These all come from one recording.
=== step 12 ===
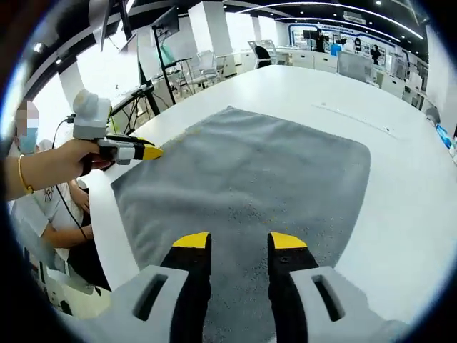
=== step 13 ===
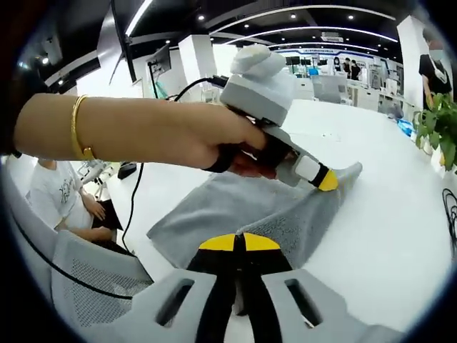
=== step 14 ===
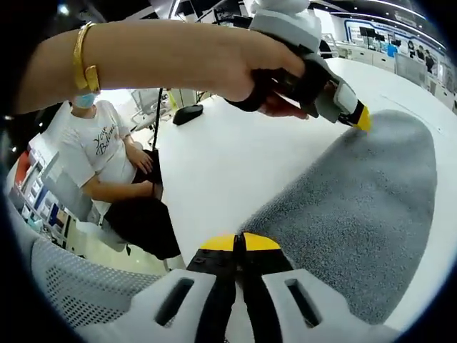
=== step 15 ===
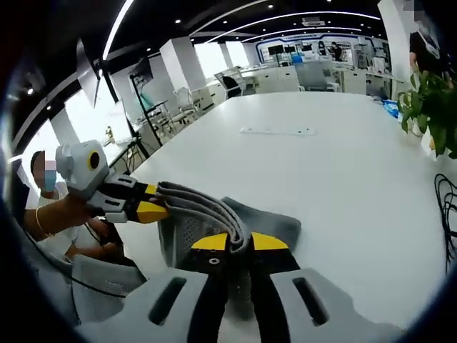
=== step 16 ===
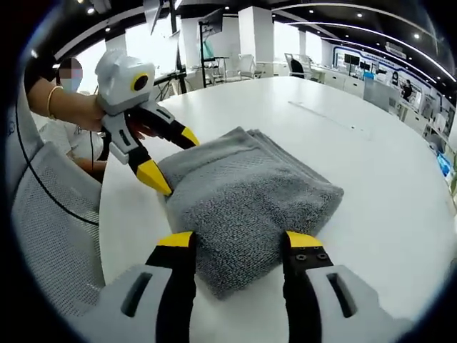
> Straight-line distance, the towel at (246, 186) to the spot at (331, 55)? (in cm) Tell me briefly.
~775.5 centimetres
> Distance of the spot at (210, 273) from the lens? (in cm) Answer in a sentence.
That's 9.7 centimetres.
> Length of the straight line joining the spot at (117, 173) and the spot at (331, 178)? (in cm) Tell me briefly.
Somewhere around 39.9 centimetres.
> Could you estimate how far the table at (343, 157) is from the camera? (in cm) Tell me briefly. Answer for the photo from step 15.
About 33.1 centimetres.
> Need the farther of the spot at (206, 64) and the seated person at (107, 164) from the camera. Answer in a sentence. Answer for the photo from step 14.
I think the seated person at (107, 164).
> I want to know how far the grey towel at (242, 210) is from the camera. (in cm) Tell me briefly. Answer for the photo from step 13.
Depth: 27.1 centimetres.
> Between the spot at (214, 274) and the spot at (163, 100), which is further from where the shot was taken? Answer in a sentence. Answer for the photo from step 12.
The spot at (163, 100) is farther.
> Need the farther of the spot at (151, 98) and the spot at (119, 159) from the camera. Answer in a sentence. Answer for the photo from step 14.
That would be the spot at (151, 98).
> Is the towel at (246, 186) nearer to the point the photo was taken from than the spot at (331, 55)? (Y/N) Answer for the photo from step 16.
Y
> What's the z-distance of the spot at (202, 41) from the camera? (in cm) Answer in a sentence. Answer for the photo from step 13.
The spot at (202, 41) sits about 359.7 centimetres away.
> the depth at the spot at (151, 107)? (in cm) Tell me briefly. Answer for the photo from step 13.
9.9 centimetres or so.
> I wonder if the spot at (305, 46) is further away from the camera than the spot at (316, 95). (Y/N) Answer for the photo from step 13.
Y
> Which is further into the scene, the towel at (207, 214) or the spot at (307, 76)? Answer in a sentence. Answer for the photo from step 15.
The spot at (307, 76) is farther.
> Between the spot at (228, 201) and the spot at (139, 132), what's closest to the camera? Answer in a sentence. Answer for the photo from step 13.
The closer one is the spot at (139, 132).
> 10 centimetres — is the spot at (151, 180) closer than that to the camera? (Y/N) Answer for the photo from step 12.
N
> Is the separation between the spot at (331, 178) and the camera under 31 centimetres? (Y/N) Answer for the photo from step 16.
Y
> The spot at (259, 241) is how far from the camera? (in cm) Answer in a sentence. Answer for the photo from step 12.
It's 14.6 centimetres away.
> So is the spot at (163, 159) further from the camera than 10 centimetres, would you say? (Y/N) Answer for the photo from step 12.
Y
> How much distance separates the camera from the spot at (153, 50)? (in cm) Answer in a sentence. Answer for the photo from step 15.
It's 349.4 centimetres away.
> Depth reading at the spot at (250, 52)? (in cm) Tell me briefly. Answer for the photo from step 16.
363.2 centimetres, roughly.
